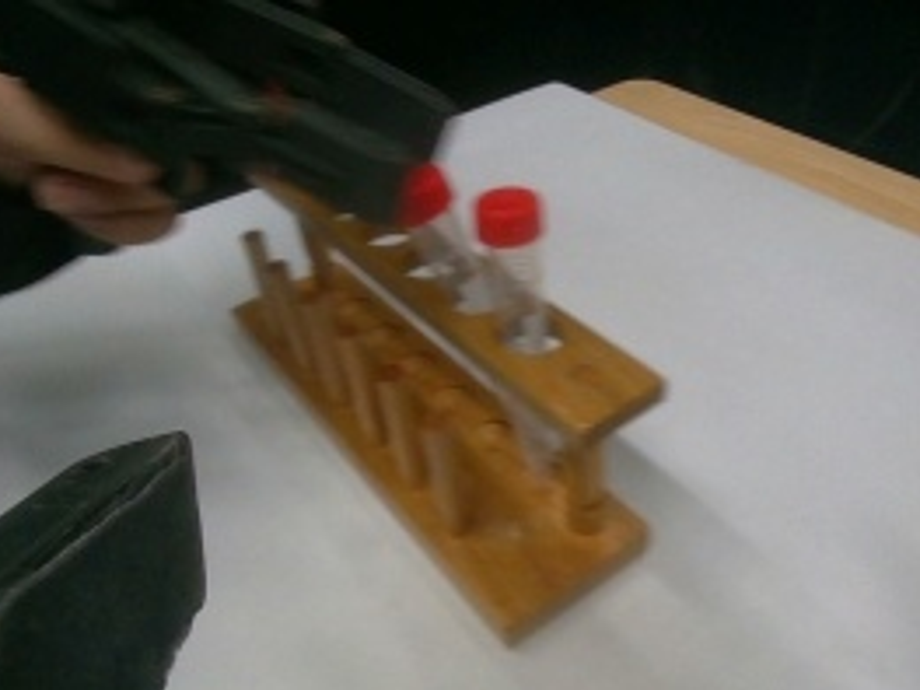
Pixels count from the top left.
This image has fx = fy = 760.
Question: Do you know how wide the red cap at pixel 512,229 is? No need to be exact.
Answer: 0.02m

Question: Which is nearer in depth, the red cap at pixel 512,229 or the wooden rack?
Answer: The red cap

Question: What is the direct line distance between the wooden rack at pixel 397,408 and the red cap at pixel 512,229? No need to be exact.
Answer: 0.08m

